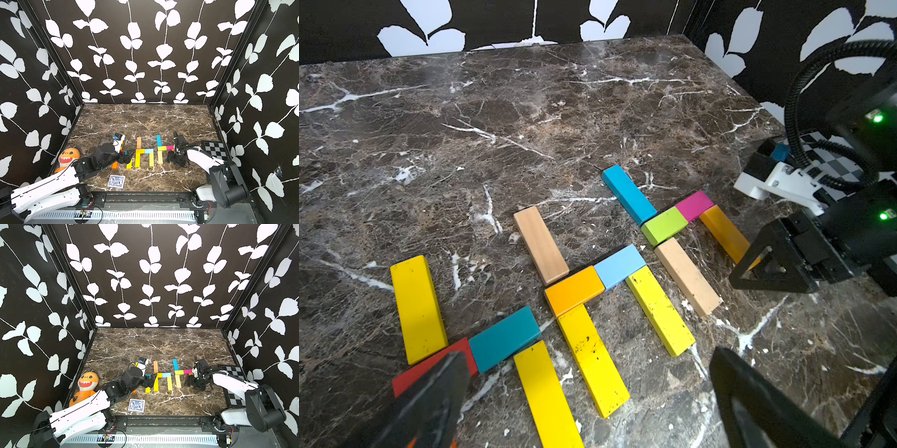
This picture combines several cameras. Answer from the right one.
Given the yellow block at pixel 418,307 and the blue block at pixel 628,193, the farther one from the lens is the blue block.
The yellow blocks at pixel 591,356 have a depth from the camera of 10 inches.
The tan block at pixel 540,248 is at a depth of 11 inches.
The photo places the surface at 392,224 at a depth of 11 inches.
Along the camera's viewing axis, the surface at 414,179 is 12 inches out.
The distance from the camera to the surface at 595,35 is 24 inches.
